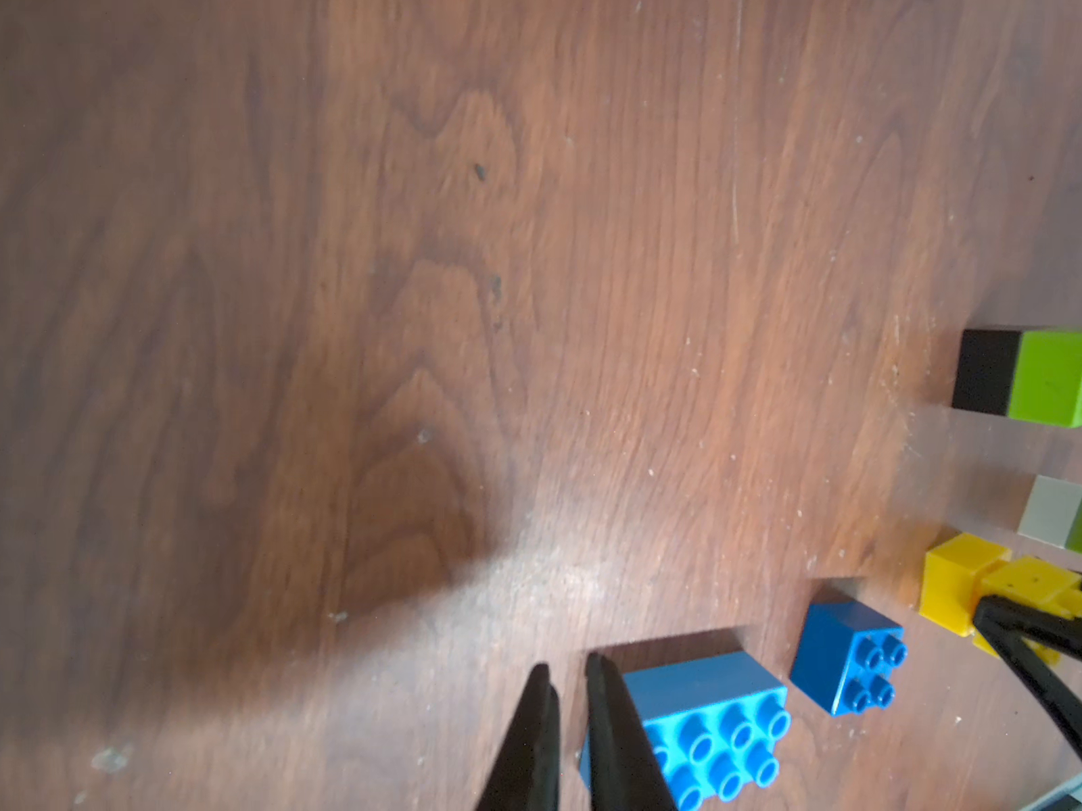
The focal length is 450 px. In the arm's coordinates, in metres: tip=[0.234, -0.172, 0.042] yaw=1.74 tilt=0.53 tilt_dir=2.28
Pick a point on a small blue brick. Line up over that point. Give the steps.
Small blue brick: at (849, 661)
Going straight down, the gripper lands at: (531, 589)
Error right in the picture ≈ 0.112 m
Error up in the picture ≈ -0.047 m
Picture right, in the arm's axes = (cos(yaw), sin(yaw)) = (cos(1.74), sin(1.74)) = (-0.168, 0.986)
Picture up, in the arm's axes = (-sin(yaw), cos(yaw)) = (-0.986, -0.168)
Move = error right × picture right + error up × picture up = 0.112 × (-0.168, 0.986) + (-0.047) × (-0.986, -0.168) = (0.028, 0.118) m
New position = tip + move = (0.234, -0.172) + (0.028, 0.118) = (0.262, -0.054) m
Distance to move = √(0.028² + 0.118²) = 0.121 m
Already lined up (within 0.02 m)? 0.121 ≥ 0.02, so no
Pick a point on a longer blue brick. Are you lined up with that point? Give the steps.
Longer blue brick: at (704, 717)
Going straight down, the gripper lands at: (531, 589)
Error right in the picture ≈ 0.046 m
Error up in the picture ≈ -0.043 m
Picture right, in the arm's axes = (cos(yaw), sin(yaw)) = (cos(1.74), sin(1.74)) = (-0.168, 0.986)
Picture up, in the arm's axes = (-sin(yaw), cos(yaw)) = (-0.986, -0.168)
Move = error right × picture right + error up × picture up = 0.046 × (-0.168, 0.986) + (-0.043) × (-0.986, -0.168) = (0.035, 0.053) m
New position = tip + move = (0.234, -0.172) + (0.035, 0.053) = (0.269, -0.119) m
Distance to move = √(0.035² + 0.053²) = 0.064 m
Lined up (within 0.02 m)? 0.064 ≥ 0.02, so no
